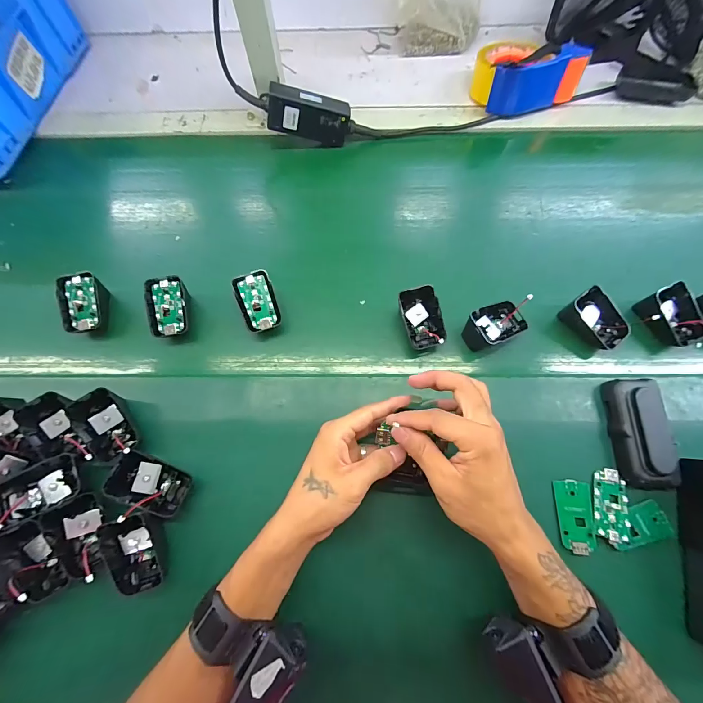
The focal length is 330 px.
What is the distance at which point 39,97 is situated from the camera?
0.547m

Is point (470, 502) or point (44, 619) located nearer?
point (470, 502)

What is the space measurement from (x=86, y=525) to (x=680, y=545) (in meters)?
0.568

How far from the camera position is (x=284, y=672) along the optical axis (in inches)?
9.02

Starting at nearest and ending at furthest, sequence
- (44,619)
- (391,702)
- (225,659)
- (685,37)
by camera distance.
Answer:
(225,659) → (391,702) → (44,619) → (685,37)

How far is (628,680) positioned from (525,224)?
0.468 metres

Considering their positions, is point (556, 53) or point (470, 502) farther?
point (556, 53)

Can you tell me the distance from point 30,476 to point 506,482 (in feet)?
1.370

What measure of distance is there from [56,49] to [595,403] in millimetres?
983

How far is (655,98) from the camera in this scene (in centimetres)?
53.1

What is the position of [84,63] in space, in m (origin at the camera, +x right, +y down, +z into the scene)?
(-0.490, -0.528, 0.604)

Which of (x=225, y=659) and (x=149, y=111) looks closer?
(x=225, y=659)

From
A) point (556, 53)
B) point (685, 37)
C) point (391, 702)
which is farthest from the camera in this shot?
point (685, 37)

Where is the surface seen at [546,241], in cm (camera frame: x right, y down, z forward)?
(26.0, -14.7, 44.0)

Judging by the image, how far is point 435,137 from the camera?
20.46 inches

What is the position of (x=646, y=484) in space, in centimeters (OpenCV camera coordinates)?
(29.1, 13.2, 32.6)

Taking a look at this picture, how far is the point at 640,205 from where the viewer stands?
0.469 m

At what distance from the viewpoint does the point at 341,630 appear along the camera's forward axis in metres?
0.296

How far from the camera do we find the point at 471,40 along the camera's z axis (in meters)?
0.590

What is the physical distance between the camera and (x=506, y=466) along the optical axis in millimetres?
244

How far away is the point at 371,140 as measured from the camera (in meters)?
0.521

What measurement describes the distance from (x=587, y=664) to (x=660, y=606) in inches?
5.58

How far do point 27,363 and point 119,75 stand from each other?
54.1 centimetres
